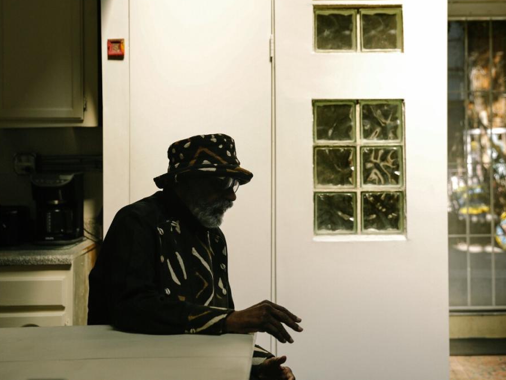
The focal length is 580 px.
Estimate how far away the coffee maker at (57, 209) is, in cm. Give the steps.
Endpoints: (57, 173), (57, 244)
Actual size ≈ 37.3 cm
Size in the image = 244 - 173 = 71 px
Depth = focal length × actual size / size in the image = 580 × 37.3 / 71 = 304.7 cm
